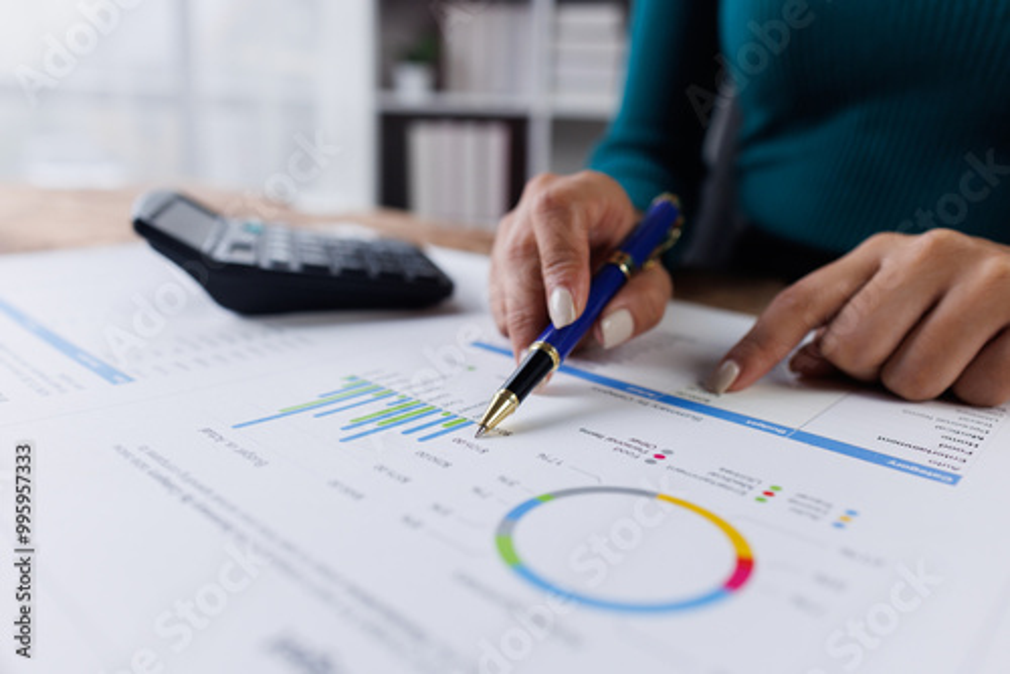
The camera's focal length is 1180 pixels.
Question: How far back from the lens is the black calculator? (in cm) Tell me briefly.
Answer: About 62.1 centimeters.

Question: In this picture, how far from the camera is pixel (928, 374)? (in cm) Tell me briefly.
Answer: 51.7 centimeters.

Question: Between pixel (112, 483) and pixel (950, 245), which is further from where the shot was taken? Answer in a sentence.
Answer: I'd go with pixel (950, 245).

